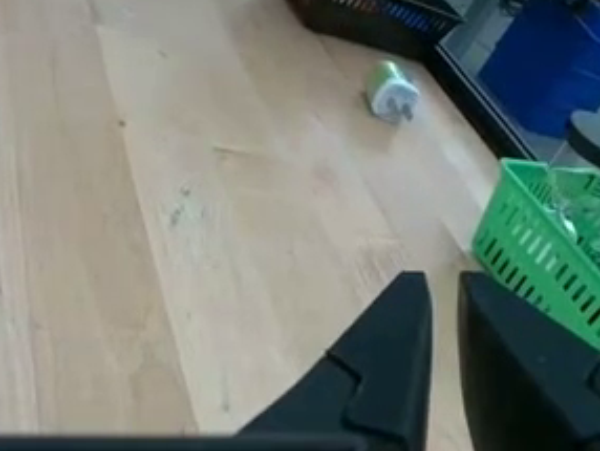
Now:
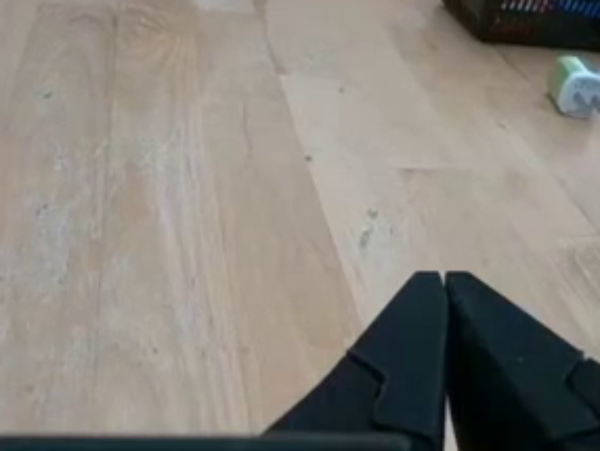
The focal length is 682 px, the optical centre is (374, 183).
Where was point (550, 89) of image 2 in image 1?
[366, 88]
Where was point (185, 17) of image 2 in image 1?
out of view
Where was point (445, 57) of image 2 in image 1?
[270, 38]
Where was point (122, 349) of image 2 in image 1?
out of view
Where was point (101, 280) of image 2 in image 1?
out of view
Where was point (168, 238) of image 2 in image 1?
out of view
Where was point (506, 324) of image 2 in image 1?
on the gripper
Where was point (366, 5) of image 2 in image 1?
out of view
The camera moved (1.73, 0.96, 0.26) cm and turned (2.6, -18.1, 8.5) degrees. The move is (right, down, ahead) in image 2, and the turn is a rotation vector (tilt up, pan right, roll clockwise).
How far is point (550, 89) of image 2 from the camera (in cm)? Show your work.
Same point in image 1: (366, 88)
Lens distortion: small
With the camera's turn undone = (366, 88) rotated by (-2.6, 18.1, -8.5) degrees = (574, 102)
Shift in x = 574 − 550 = 24 px
Pixels from centre = 574 − 374 = 200 px
Depth = (focal length × move right − pixels from centre × move ahead) ÷ shift = (682 × 1.73 − 200 × 0.26) ÷ 24 = (1179.86 − 52) ÷ 24 = 1127.86 ÷ 24 = 47.0 cm
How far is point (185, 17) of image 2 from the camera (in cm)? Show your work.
Same point in image 1: out of view, so can't triangulate
Depth by eye ≈ 45.5 cm
